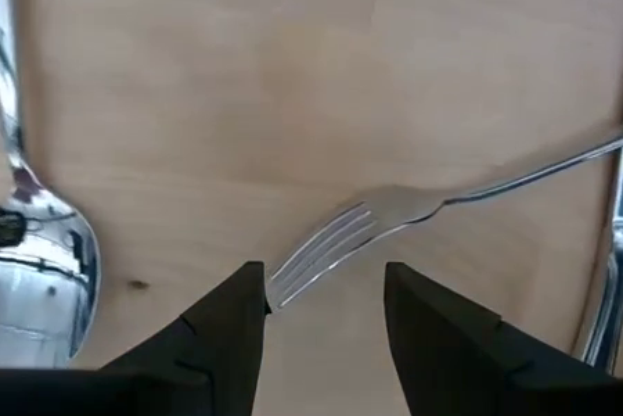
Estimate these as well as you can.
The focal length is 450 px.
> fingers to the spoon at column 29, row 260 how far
roughly 7.5 cm
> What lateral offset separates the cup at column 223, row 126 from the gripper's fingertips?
cup not found
